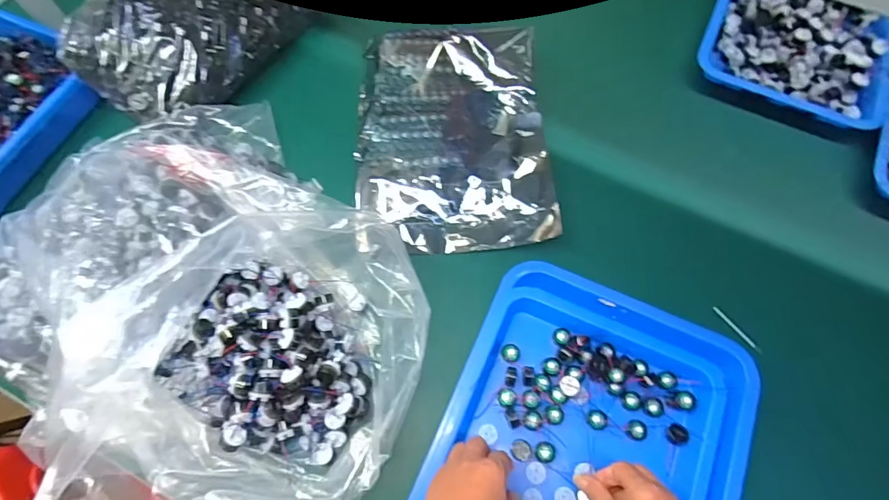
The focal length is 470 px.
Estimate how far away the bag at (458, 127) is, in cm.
62.8
